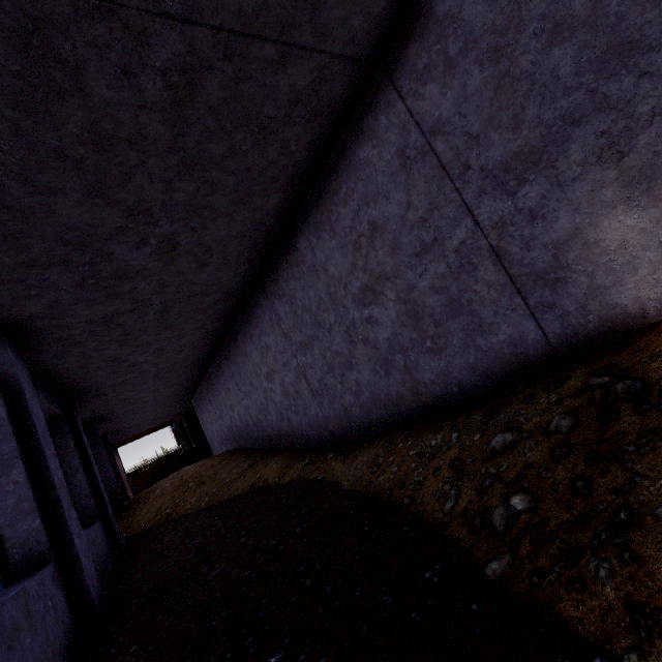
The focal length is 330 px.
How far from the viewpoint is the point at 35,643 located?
239 centimetres

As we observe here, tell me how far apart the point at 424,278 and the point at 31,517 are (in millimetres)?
4670

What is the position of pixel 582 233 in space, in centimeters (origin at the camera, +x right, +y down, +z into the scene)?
(168, -65, 221)

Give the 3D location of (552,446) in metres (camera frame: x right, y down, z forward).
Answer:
(1.27, 0.66, 1.89)

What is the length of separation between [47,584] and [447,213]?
16.0 ft

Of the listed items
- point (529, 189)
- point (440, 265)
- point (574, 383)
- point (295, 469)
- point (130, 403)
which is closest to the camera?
point (574, 383)

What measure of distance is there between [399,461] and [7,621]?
3.11m

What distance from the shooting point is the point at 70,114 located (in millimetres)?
2203

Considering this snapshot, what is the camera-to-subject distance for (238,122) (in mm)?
2855

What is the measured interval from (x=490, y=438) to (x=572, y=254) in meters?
1.41

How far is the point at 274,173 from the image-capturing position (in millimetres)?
3666

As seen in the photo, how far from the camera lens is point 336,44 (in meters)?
2.61

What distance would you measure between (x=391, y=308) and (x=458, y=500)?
2098 millimetres

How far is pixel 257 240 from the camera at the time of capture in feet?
15.9

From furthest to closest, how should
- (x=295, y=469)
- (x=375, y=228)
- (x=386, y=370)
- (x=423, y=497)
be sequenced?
(x=295, y=469), (x=386, y=370), (x=375, y=228), (x=423, y=497)

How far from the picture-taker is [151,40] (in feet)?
6.68

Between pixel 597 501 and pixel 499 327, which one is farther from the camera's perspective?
pixel 499 327

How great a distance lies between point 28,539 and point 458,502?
4.14m

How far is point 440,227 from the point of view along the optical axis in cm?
300

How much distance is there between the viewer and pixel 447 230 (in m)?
2.96

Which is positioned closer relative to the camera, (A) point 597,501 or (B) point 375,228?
(A) point 597,501

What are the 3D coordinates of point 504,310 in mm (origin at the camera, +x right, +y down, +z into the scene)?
(1451, -169, 2771)

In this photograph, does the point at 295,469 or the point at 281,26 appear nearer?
the point at 281,26
